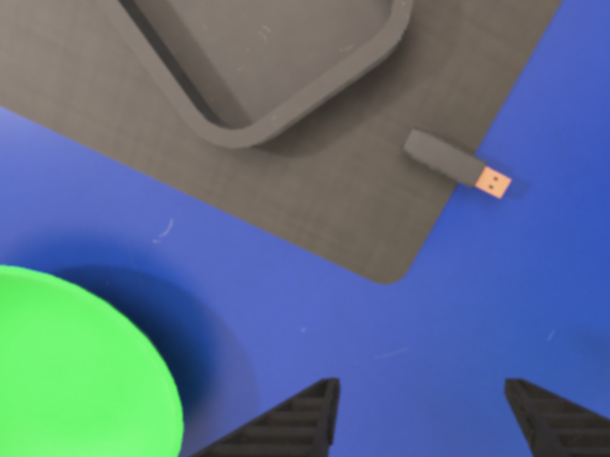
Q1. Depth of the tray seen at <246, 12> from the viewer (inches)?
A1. 6.5

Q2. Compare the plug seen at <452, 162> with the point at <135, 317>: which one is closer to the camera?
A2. plug seen at <452, 162>

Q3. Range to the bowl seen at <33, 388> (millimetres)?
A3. 223

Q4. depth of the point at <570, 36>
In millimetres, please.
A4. 151

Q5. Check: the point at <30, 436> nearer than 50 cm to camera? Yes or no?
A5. yes

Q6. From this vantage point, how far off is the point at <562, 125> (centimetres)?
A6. 15.8

